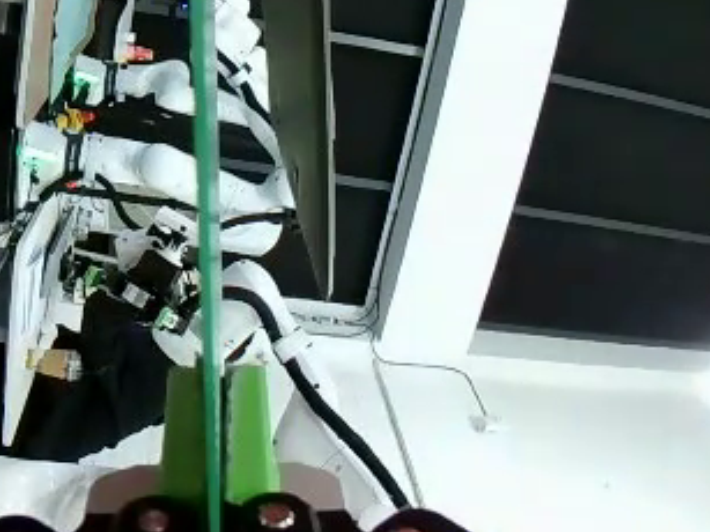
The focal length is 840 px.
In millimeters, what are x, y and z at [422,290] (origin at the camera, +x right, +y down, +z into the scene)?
(434, 159, 5388)

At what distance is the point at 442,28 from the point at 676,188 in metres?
2.088

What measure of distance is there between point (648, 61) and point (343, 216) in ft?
7.337

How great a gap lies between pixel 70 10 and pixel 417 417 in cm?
353.8

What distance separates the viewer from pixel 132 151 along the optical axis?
1948 mm

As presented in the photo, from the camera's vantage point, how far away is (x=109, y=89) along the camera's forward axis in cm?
257.2

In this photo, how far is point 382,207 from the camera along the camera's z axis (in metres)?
5.385

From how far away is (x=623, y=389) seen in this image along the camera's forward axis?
5.709 m

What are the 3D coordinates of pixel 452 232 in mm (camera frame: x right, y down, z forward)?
(611, -203, 5230)

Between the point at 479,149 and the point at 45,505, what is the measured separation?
4.372 meters

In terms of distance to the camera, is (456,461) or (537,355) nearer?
(456,461)

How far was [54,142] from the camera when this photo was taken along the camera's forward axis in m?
1.901

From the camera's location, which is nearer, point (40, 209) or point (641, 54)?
point (40, 209)

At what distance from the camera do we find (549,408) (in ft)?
17.507

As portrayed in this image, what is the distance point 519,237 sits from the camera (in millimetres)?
5554

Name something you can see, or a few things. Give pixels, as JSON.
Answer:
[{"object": "PCB", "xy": [204, 200]}]

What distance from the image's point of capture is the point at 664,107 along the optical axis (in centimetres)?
527.3

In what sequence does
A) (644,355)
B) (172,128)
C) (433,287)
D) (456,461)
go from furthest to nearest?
(644,355) → (433,287) → (456,461) → (172,128)
